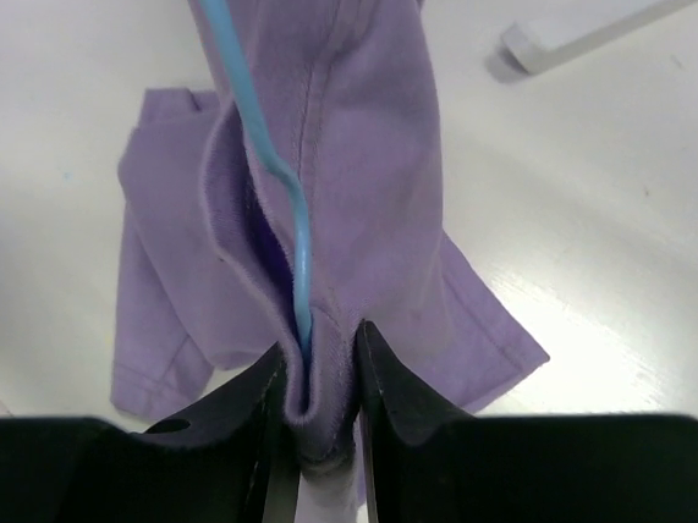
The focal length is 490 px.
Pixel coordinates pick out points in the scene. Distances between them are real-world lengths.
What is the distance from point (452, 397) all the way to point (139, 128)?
0.903 ft

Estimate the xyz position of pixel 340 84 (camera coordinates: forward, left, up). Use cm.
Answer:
(15.7, 0.3, 5.7)

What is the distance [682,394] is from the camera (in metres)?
0.262

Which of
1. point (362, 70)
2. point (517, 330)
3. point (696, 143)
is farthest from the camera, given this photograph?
point (696, 143)

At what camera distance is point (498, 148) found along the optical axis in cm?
32.4

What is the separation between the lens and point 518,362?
27.5cm

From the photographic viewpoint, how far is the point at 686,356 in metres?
0.269

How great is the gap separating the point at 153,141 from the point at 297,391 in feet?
0.889

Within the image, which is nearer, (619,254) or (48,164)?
(619,254)

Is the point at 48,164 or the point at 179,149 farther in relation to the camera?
the point at 48,164

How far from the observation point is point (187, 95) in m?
0.349

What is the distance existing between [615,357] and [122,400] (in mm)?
283

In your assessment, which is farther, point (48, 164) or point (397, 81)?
point (48, 164)

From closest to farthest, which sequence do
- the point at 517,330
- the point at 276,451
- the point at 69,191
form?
the point at 276,451 < the point at 517,330 < the point at 69,191

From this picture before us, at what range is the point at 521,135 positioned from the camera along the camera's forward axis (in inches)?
12.85

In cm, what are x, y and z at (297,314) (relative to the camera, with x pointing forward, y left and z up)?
(12.2, 1.3, -1.3)

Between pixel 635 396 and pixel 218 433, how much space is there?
26.8cm

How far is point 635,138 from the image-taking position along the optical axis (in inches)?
12.53

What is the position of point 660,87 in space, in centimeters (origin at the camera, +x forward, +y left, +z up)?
(33.0, -21.4, 12.0)

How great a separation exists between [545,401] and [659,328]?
80 mm

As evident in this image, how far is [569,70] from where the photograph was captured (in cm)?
34.1

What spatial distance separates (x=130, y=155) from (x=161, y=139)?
24 millimetres

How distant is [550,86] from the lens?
1.108 feet
